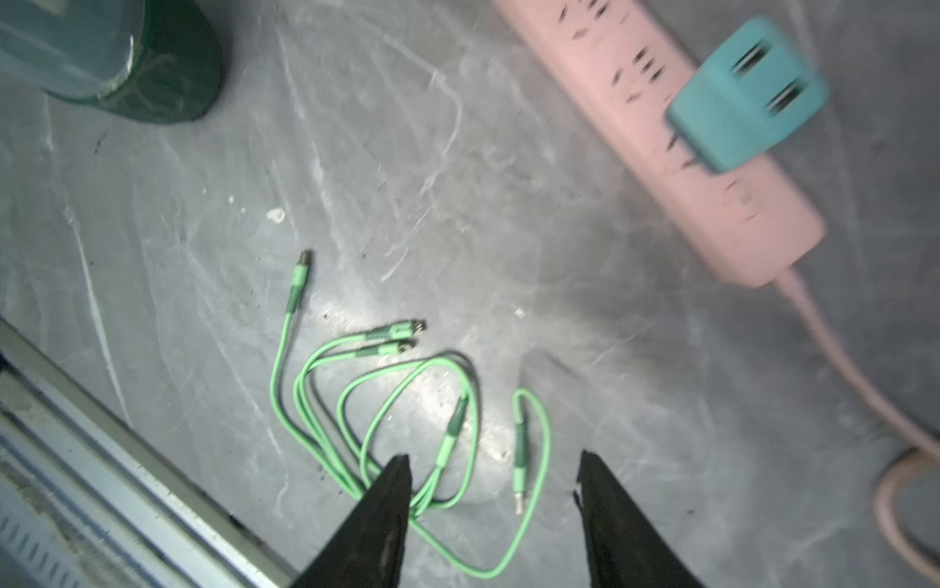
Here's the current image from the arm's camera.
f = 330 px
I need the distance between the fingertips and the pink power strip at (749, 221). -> Approximately 17 centimetres.
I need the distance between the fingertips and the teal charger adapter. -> Approximately 16 centimetres.
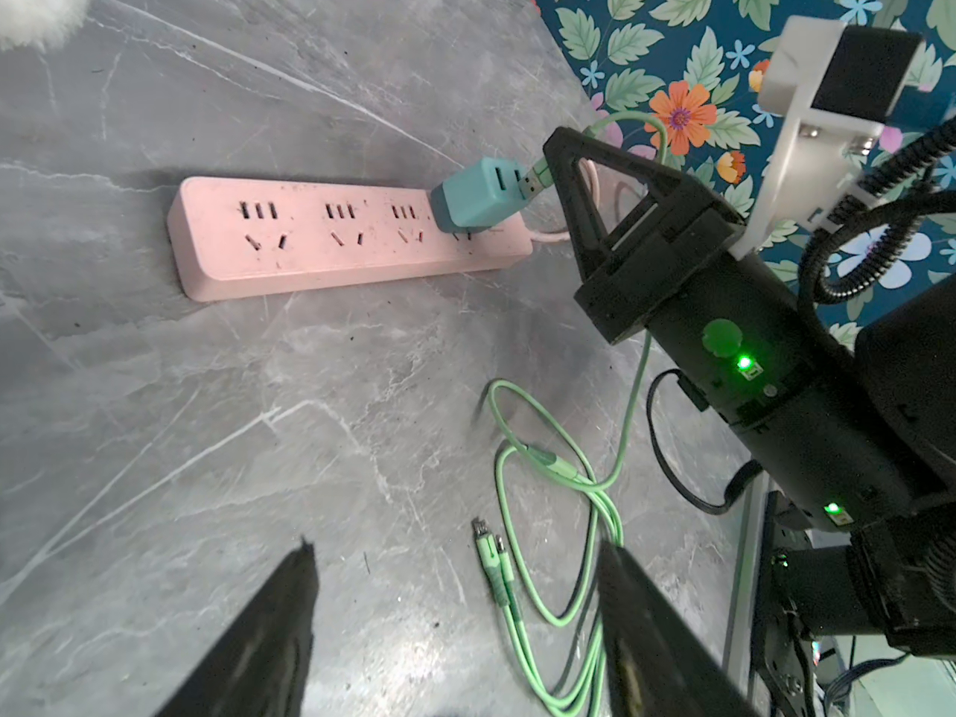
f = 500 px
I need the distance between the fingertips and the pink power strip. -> Approximately 17 centimetres.
